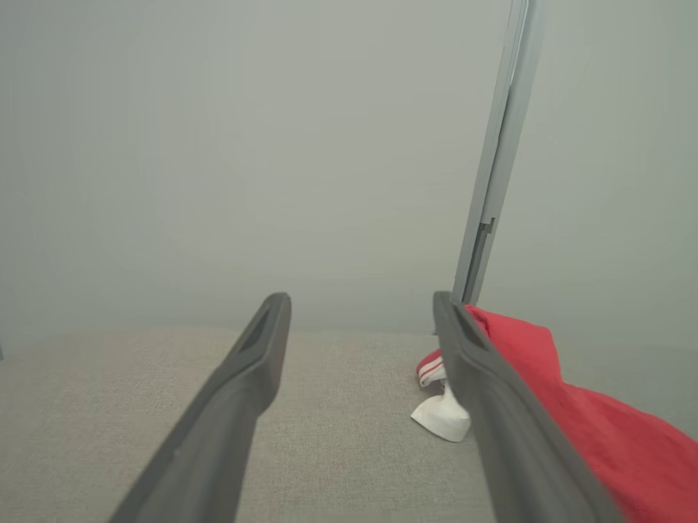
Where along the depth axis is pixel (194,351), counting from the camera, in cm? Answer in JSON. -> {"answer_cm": 41.8}
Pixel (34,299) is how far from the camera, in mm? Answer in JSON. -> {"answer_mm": 700}
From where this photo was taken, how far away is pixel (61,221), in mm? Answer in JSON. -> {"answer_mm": 662}
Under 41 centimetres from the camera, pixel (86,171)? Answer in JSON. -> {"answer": false}
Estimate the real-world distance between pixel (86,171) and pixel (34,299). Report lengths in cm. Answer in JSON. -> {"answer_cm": 28.2}
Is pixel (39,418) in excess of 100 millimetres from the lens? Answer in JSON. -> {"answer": true}
